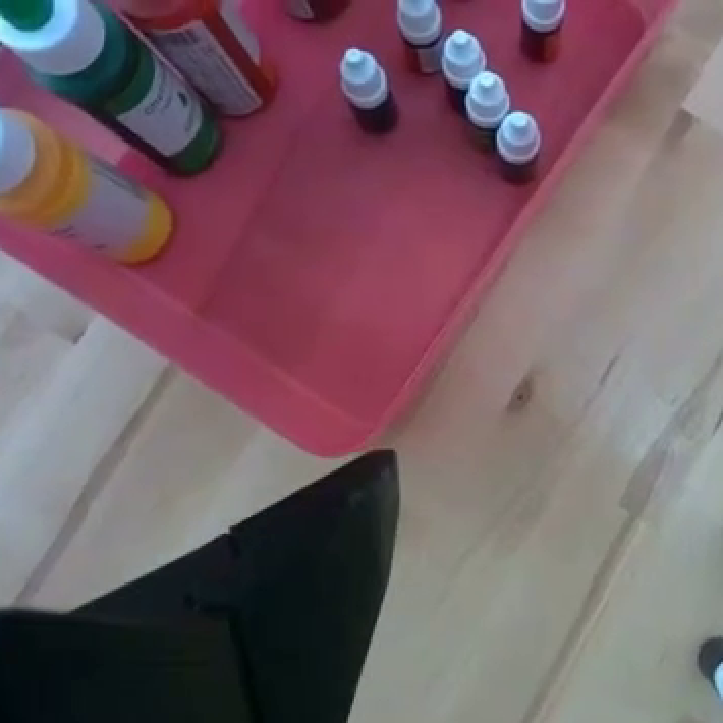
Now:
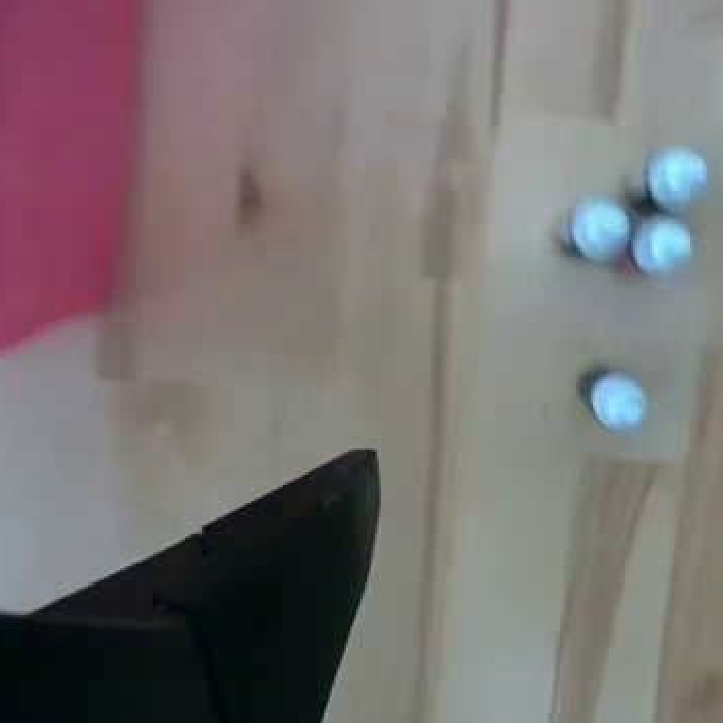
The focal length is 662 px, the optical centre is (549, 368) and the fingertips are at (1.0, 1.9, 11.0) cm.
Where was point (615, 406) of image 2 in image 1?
out of view
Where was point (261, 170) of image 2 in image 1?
[540, 380]
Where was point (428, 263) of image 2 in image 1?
[628, 499]
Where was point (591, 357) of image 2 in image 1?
[718, 632]
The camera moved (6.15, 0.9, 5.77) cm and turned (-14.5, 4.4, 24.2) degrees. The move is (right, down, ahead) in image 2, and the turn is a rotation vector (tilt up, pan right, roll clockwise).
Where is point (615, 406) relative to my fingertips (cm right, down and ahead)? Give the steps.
In image 1: out of view, so can't triangulate
Depth by eye: about 21.7 cm
Right of the camera = (x - centre x) * depth / focal length = (615 - 549) * 21.7 / 662 = 2.2 cm
Down from the camera = (y - centre y) * depth / focal length = (406 - 368) * 21.7 / 662 = 1.2 cm
Offset = (right, down, depth) - fingertips = (2.2, 1.2, 21.7) - (1.0, 1.9, 11.0) = (1.2, -0.7, 10.7) cm
Between the fingers? no
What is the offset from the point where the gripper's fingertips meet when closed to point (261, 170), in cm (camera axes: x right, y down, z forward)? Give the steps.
In image 1: (540, 380)
Lens distortion: small
Corrected for the turn = (540, 380) rotated by (14.5, -4.4, -24.2) degrees = (459, 228)
Parallax in x = 459 - 261 = 198 px
Pixels from centre = 459 - 549 = -90 px
Depth = (focal length * move right - pixels from centre * move ahead) / parallax = (662 * 6.15 - (-90) * 5.77) / 198 = (4071.3 - (-519.3)) / 198 = 4590.6 / 198 = 23.2 cm
Right of the camera = (x - centre x) * depth / focal length = (261 - 549) * 23.2 / 662 = -10.1 cm
Down from the camera = (y - centre y) * depth / focal length = (170 - 368) * 23.2 / 662 = -6.9 cm
Offset = (right, down, depth) - fingertips = (-10.1, -6.9, 23.2) - (1.0, 1.9, 11.0) = (-11.1, -8.8, 12.2) cm
Between the fingers? no
